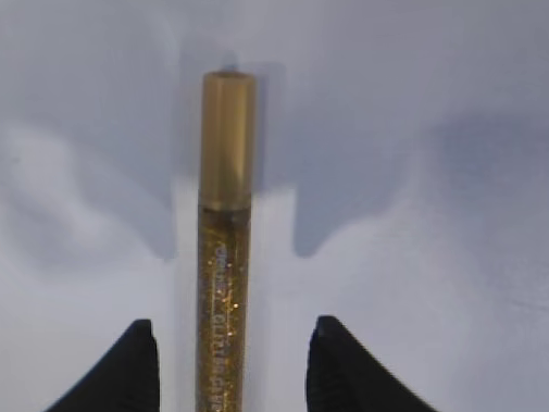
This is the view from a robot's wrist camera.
How far forward, along the gripper's axis, is the glitter glue stick near [224, 275] from the tips of the jaws?
1) 0.3 cm 2) 2.4 cm 3) 1.2 cm 4) 0.6 cm
2)
vertical distance from gripper axis to the glitter glue stick near [224, 275] (tool frame) in centimetres?
up: 0.1 cm
